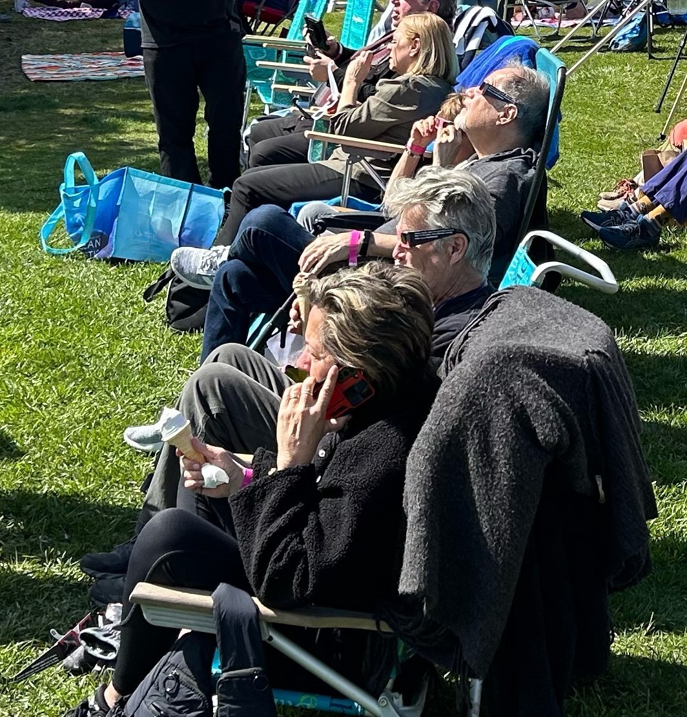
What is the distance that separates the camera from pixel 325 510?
1.98 meters

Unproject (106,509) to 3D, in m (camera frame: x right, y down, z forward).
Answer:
(-0.81, 0.52, 3.36)

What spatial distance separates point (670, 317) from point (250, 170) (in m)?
2.21

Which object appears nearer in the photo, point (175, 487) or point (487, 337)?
point (487, 337)

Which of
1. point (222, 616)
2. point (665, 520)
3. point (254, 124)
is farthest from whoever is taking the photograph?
point (254, 124)

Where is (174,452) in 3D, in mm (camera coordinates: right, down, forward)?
(-466, 259, 2699)

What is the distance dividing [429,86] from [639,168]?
306 centimetres

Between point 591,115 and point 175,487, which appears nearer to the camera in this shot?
point 175,487

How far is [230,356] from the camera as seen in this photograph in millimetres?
2998

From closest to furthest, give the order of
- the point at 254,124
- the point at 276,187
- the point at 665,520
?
the point at 665,520, the point at 276,187, the point at 254,124

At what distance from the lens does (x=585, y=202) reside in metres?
6.53

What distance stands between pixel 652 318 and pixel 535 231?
79.7 inches

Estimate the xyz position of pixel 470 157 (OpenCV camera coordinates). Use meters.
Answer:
(0.51, -0.81, 3.95)

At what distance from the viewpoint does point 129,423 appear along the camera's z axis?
3.90 metres

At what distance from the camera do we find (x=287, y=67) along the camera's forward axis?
6195 millimetres

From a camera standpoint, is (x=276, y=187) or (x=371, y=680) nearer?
(x=371, y=680)

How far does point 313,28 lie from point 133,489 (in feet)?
10.2

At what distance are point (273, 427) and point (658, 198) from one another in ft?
13.0

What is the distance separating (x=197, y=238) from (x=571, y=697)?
359cm

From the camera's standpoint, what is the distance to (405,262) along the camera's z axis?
9.21 feet

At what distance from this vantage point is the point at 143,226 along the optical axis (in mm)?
5465

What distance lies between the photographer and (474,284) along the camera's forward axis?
109 inches

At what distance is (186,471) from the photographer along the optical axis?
230 cm
